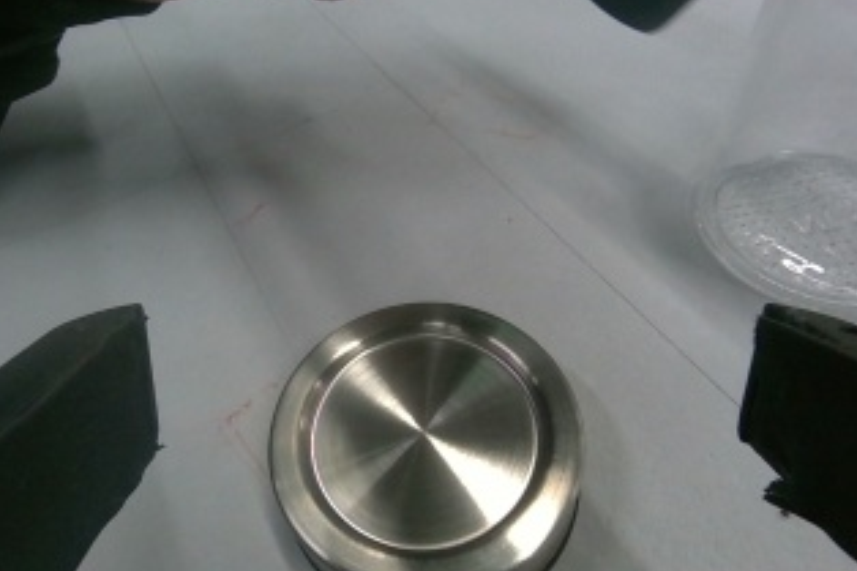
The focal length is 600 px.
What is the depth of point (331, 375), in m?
0.146
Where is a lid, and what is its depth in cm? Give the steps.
Pixel: (424, 446)
Edges: (271, 460), (579, 460)
Apparent size = 579 - 271 = 308 px
Physical size ≈ 6.8 cm
Distance from the camera = focal length · physical size / apparent size = 600 · 6.8 / 308 = 13.2 cm
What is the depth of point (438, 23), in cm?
28.6
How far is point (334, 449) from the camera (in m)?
0.134
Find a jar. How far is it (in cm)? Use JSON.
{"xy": [852, 222], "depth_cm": 18.2}
